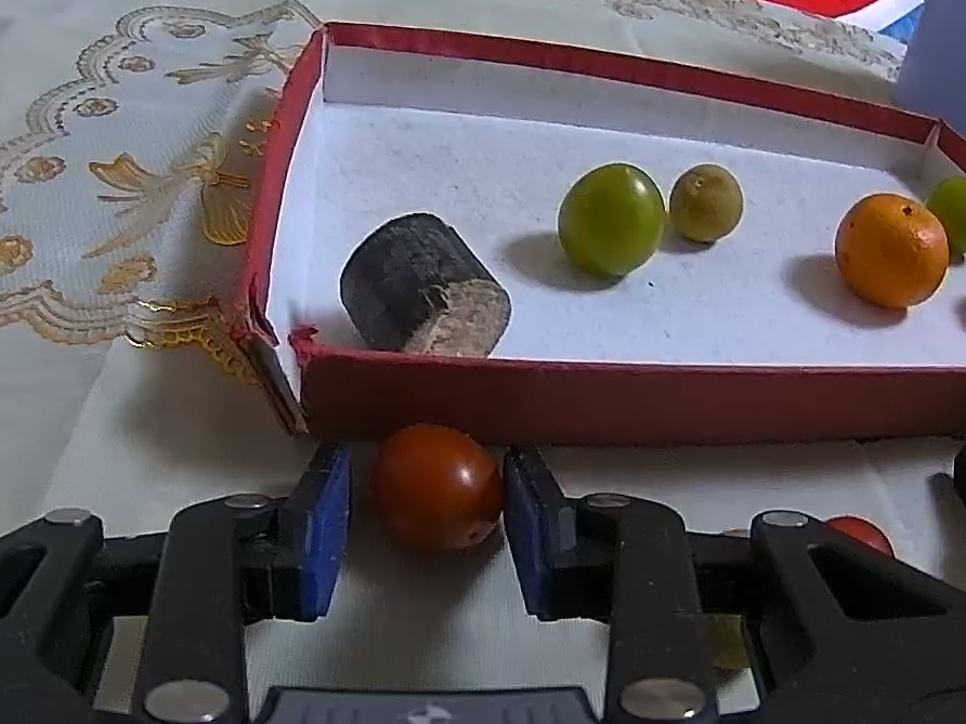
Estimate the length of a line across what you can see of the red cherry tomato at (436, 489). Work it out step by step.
Physical size ≈ 2.4 cm
Edge pixels: (436, 425), (436, 552)
Apparent size = 552 - 425 = 127 px
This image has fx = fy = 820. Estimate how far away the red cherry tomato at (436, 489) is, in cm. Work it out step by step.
Distance = focal length · physical size / apparent size = 820 · 2.4 / 127 = 15.5 cm
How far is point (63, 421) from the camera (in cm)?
17.2
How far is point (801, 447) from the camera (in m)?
0.198
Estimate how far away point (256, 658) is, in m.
0.133
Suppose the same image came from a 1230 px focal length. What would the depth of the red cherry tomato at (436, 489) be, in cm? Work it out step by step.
Distance = focal length · physical size / apparent size = 1230 · 2.4 / 127 = 23.2 cm
